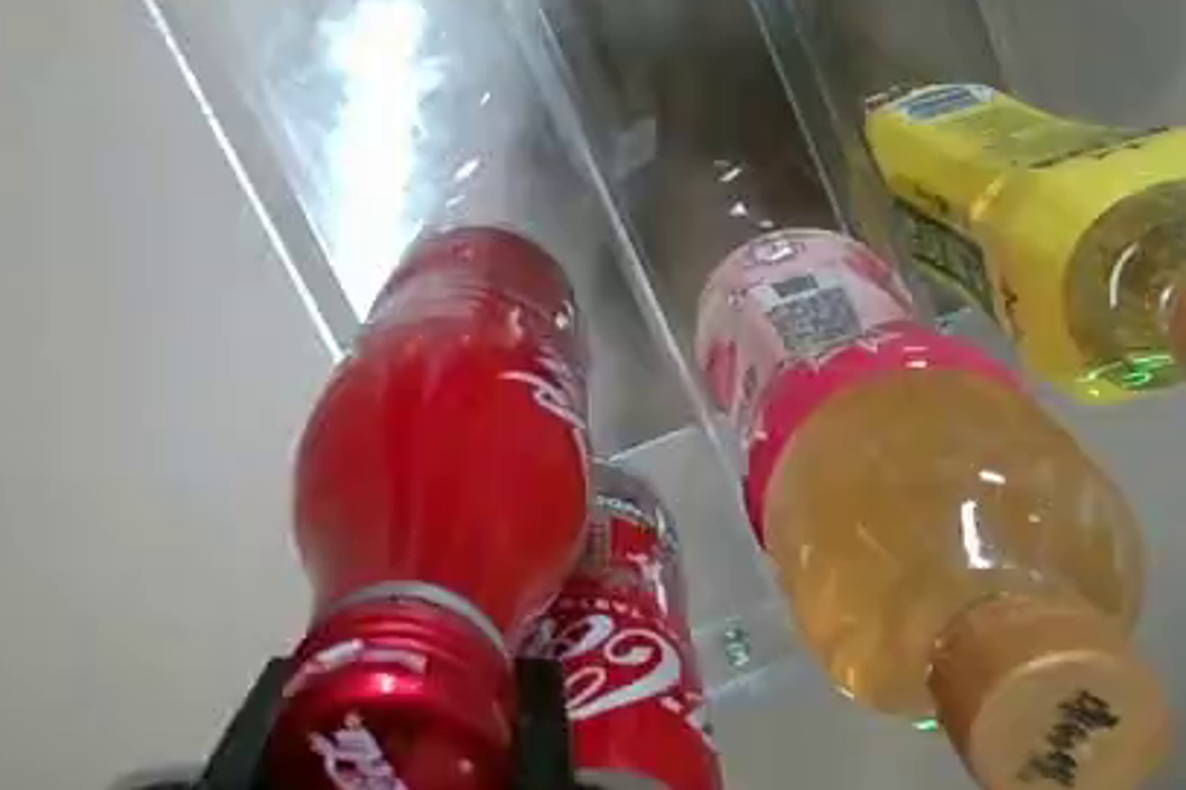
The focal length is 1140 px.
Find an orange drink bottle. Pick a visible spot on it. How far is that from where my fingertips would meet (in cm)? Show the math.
Where the fingertips would meet: at (414, 718), depth ~ 15.6 cm
Orange drink bottle: at (939, 514), depth ~ 20.2 cm
Forward = object depth - fingertip depth = 20.2 - 15.6 = 4.6 cm
Right of the fingertips ~ 9.2 cm
Down from the fingertips ~ -2.1 cm
Total distance = sqrt(forward**2 + right**2 + down**2) = sqrt(4.6**2 + 9.2**2 + (-2.1)**2) = 10.5 cm
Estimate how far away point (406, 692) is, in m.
0.123
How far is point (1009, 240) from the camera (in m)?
0.278
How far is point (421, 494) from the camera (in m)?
0.163
